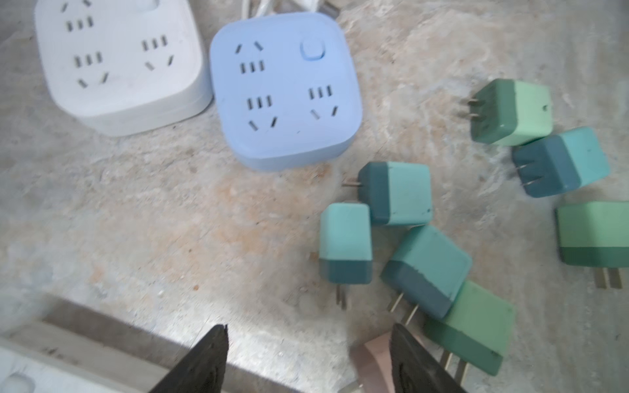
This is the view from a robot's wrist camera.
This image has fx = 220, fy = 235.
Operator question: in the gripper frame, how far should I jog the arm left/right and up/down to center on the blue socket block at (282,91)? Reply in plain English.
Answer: Shift 12mm left and 88mm up.
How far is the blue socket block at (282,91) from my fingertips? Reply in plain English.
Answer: Distance is 139mm.
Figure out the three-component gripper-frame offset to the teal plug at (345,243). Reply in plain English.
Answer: Looks like 26mm right, 13mm up and 47mm forward.
